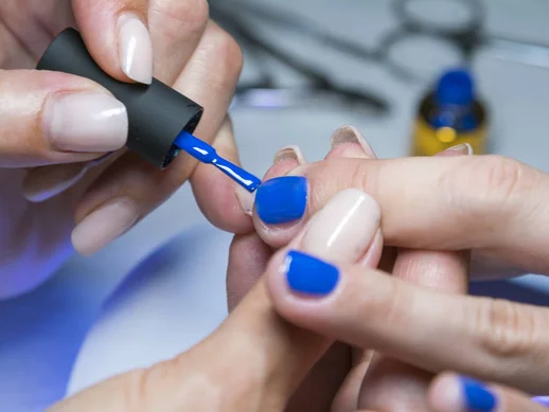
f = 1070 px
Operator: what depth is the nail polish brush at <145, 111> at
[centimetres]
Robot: 21.3 cm
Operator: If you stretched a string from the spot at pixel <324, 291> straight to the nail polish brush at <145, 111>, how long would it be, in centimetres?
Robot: 5.8 cm
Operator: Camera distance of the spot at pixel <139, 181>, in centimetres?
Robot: 24.3 cm
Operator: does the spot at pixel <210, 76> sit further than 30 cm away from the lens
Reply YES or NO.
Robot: NO
